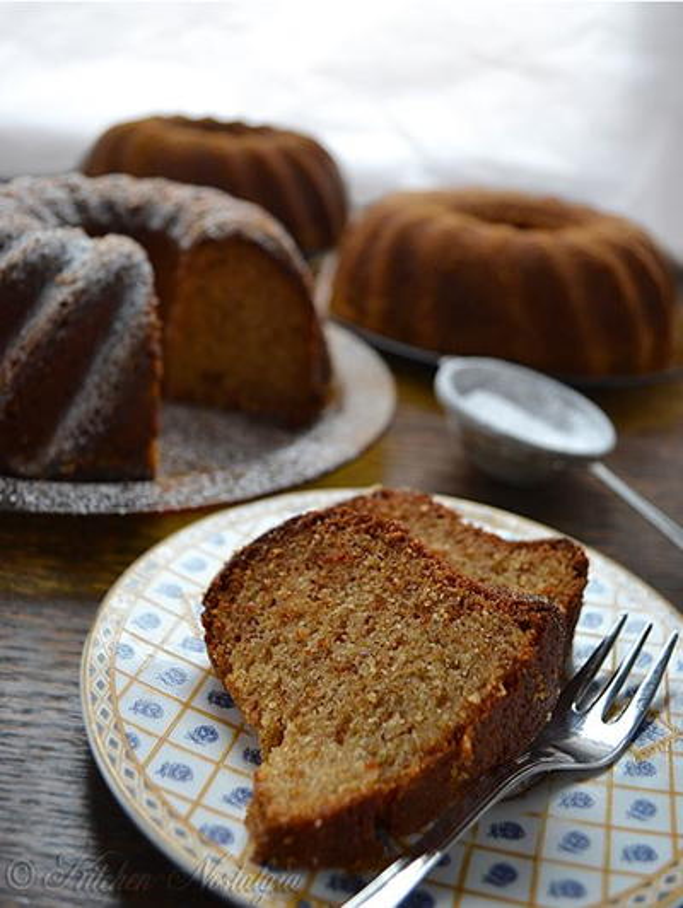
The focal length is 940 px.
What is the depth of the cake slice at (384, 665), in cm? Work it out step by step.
Opposite edges: (205, 641), (567, 641)
Physical span ≈ 9.9 cm
Apparent span = 567 − 205 = 362 px
Distance = focal length × physical span / apparent span = 940 × 9.9 / 362 = 25.7 cm
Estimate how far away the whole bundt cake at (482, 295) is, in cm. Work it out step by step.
Opposite edges: (339, 245), (678, 310)
Physical span ≈ 19.9 cm
Apparent span = √((678 − 339)² + (310 − 245)²) = 345 px
Distance = focal length × physical span / apparent span = 940 × 19.9 / 345 = 54.2 cm
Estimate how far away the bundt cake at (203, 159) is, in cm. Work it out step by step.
Opposite edges: (103, 132), (346, 225)
Physical span ≈ 18.6 cm
Apparent span = √((346 − 103)² + (225 − 132)²) = 260 px
Distance = focal length × physical span / apparent span = 940 × 18.6 / 260 = 67.2 cm
